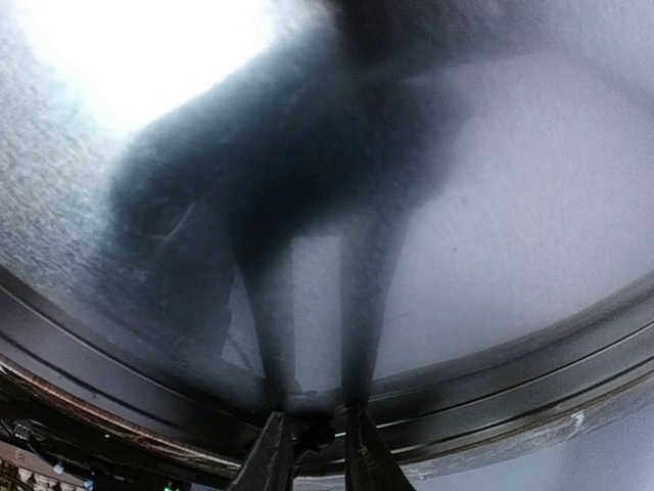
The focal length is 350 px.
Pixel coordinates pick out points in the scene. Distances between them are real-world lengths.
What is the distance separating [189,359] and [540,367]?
0.296ft

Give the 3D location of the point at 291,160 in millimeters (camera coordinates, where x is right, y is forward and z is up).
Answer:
(-3, 38, 10)

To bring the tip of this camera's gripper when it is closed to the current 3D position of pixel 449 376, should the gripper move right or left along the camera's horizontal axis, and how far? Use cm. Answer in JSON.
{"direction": "right", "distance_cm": 3.5}

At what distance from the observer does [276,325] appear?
0.064 m

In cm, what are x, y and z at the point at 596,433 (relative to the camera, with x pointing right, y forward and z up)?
(26.8, 22.9, -17.9)

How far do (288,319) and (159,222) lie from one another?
29 mm

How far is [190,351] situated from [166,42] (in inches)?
2.43

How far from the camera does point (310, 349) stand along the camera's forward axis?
0.230ft

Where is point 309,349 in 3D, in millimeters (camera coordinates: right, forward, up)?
(-2, 70, -21)

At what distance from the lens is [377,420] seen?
9.8 centimetres

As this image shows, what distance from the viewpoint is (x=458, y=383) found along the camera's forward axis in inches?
3.40

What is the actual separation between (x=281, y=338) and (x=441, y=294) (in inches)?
1.23

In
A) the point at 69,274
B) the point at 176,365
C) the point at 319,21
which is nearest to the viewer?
the point at 319,21

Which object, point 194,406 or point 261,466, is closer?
point 261,466

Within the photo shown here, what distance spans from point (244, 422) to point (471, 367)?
7.1cm

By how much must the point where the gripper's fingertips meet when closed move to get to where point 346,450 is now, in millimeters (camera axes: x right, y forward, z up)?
(6, -23, 6)

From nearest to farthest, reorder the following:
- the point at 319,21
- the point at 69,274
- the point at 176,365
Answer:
the point at 319,21
the point at 69,274
the point at 176,365

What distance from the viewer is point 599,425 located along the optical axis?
0.175 meters

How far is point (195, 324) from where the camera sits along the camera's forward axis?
6.3cm

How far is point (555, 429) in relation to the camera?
0.485ft

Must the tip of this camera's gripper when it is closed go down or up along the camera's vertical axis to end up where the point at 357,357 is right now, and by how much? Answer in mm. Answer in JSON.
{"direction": "up", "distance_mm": 28}

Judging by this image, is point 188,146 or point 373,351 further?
point 373,351

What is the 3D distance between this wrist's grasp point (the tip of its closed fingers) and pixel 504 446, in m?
0.141

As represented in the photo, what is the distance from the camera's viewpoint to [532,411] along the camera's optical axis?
0.079m

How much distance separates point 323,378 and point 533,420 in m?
0.063

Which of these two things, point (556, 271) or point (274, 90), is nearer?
point (274, 90)

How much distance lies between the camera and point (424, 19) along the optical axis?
2.7 cm
